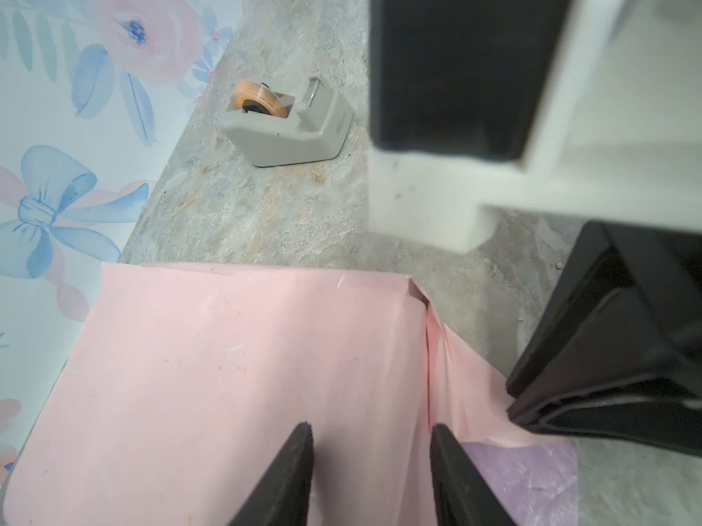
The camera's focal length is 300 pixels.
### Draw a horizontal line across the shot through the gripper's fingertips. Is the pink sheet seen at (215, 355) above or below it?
above

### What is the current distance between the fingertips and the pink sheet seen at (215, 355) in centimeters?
8.1 cm

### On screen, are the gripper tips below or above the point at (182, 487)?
above

